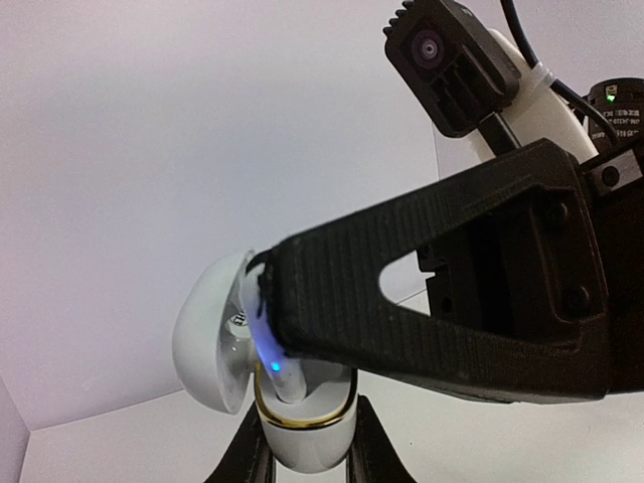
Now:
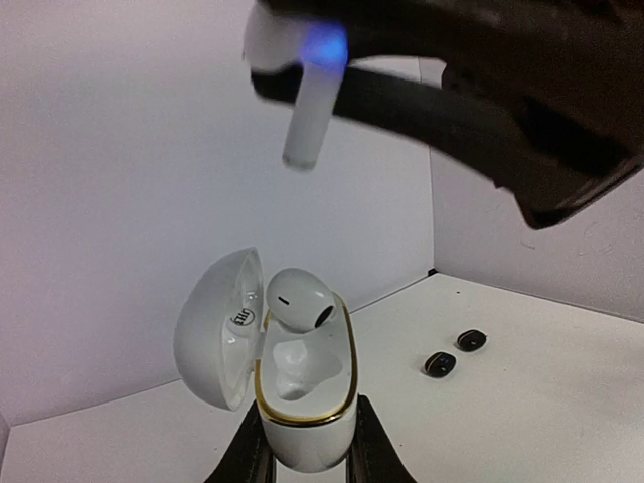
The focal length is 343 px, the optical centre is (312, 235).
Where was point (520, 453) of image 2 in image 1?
[527, 449]
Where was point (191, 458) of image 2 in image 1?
[207, 458]
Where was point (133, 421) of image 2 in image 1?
[151, 424]
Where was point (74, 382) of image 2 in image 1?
[94, 388]
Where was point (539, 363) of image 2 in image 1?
hidden
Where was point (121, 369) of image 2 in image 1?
[139, 376]
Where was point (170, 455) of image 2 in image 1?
[187, 456]
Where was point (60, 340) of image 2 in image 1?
[80, 348]
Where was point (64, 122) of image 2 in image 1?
[83, 139]
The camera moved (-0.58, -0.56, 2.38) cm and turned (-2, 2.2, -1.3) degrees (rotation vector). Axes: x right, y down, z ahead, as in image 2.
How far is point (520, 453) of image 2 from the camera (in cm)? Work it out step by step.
Same point in image 1: (527, 449)
Lens distortion: too large to triangulate
Depth by eye ≈ 31.2 cm
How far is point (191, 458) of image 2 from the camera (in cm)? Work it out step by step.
Same point in image 1: (207, 458)
Lens distortion: too large to triangulate
Depth by eye ≈ 38.0 cm
